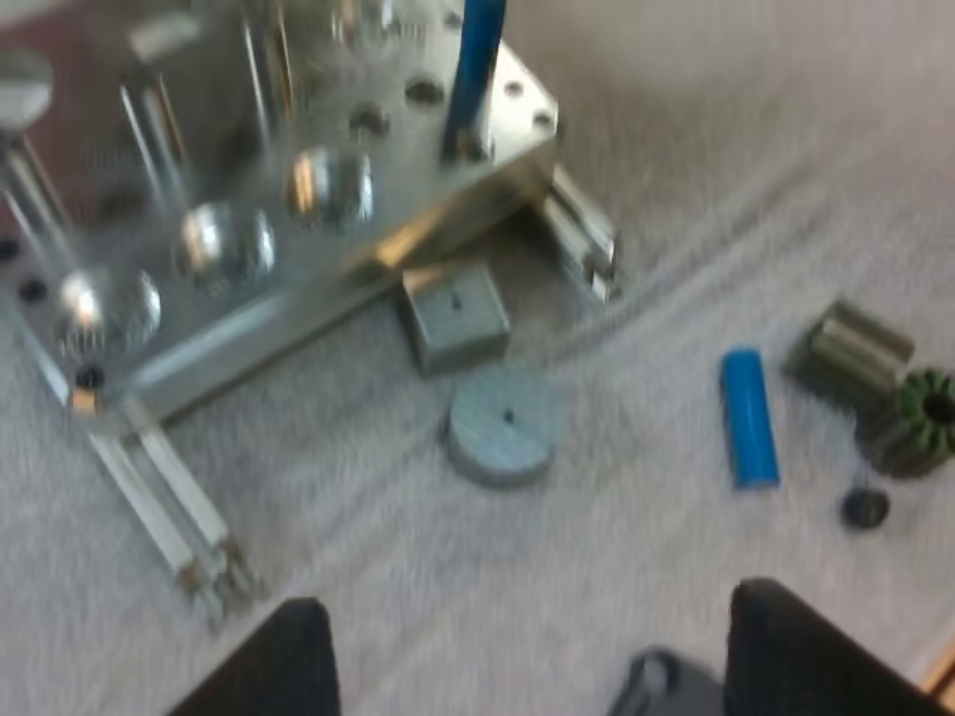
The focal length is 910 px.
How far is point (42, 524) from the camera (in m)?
0.376
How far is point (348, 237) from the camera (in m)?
0.383
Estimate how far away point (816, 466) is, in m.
0.427
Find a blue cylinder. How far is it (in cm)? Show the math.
Location: (743, 384)
Edges: (737, 349), (758, 486)
Size in the image = √((758 - 737)² + (486 - 349)²) = 139 px
Real size ≈ 6.7 cm
Depth = focal length · real size / size in the image = 910 · 6.7 / 139 = 43.9 cm
